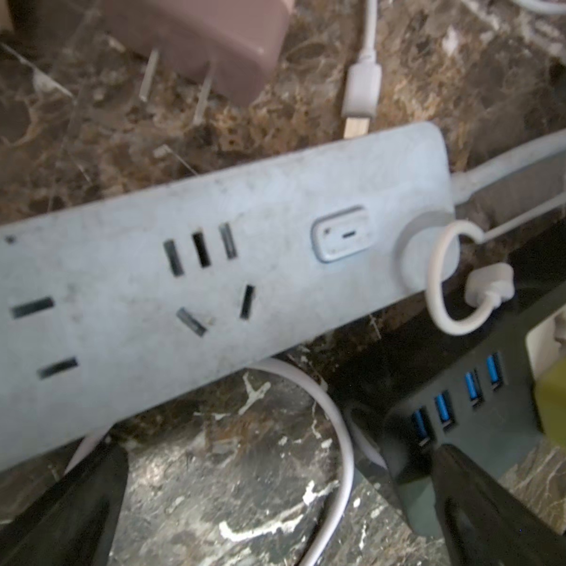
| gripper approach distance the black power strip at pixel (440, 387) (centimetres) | 1.0 |
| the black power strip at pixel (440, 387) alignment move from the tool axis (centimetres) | right by 5.1, up by 1.8 |
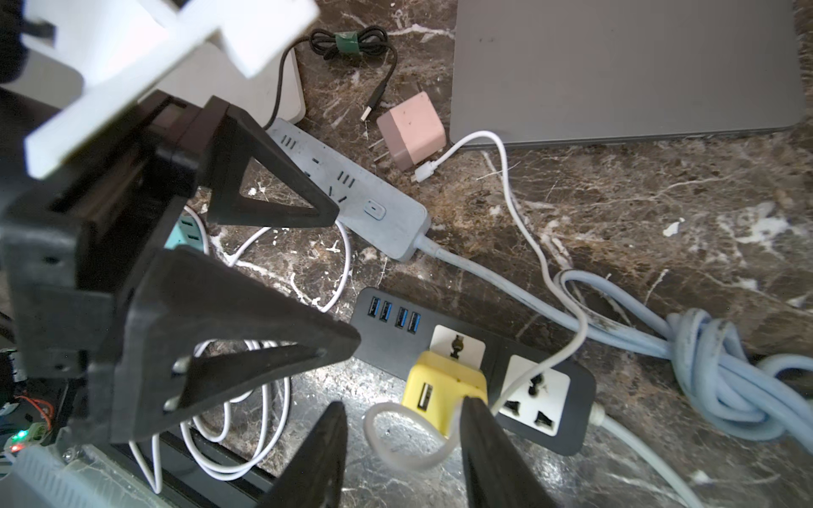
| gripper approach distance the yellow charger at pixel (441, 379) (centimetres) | 3.9 |
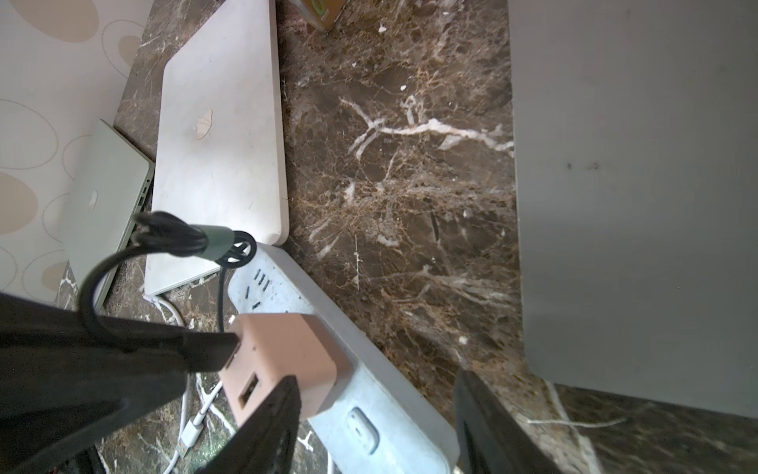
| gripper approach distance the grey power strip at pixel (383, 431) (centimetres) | 0.6 |
